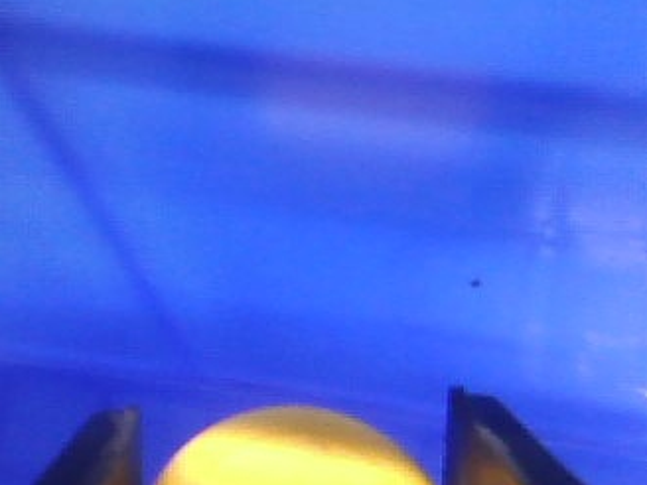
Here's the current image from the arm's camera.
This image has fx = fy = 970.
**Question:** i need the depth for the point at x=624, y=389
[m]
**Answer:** 0.157 metres.

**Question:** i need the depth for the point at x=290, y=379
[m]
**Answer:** 0.183 metres.

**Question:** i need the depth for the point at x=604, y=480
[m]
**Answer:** 0.192 metres.

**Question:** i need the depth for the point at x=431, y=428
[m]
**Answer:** 0.188 metres.

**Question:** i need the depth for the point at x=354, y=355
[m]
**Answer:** 0.162 metres.

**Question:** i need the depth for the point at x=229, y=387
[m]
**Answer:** 0.195 metres.

